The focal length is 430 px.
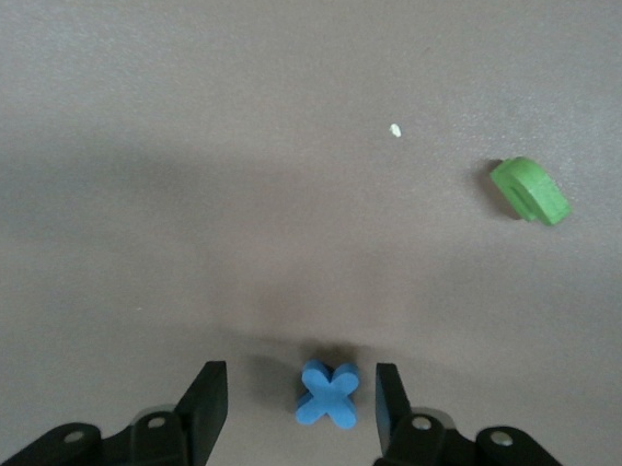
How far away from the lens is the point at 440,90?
151 millimetres

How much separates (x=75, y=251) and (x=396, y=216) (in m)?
0.123

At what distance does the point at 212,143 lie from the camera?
15.7 centimetres

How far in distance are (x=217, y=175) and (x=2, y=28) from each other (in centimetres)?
8.9

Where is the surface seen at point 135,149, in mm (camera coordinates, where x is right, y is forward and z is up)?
(-64, 158, 31)

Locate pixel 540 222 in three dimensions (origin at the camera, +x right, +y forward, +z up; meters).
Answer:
(0.087, 0.157, 0.004)

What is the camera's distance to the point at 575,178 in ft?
0.505

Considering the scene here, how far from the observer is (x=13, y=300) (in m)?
0.168

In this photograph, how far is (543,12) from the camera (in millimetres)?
146

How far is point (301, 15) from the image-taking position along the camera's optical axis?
0.488ft

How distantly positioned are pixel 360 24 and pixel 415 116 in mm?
37

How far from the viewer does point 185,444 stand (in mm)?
113

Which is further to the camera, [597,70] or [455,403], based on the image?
[455,403]

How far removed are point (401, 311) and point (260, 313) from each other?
0.181 ft

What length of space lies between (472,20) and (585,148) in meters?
0.062

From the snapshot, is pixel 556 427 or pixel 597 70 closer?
pixel 597 70

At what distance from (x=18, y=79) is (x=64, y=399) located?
0.409ft

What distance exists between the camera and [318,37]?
15.0 centimetres

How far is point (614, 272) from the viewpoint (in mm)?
159

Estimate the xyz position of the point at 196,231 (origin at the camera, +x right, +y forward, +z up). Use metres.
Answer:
(-0.043, 0.162, 0.001)
